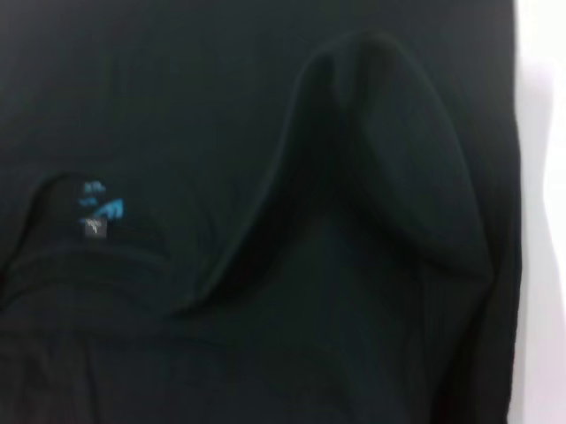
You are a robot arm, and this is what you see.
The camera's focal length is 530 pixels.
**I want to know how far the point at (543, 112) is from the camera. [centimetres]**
Depth: 25.6 cm.

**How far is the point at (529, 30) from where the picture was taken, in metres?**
Looks like 0.276 m.

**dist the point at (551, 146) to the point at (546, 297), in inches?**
Estimated: 2.8 in.

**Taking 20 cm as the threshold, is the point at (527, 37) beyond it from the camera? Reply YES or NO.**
YES

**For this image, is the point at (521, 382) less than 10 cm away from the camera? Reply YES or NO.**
NO

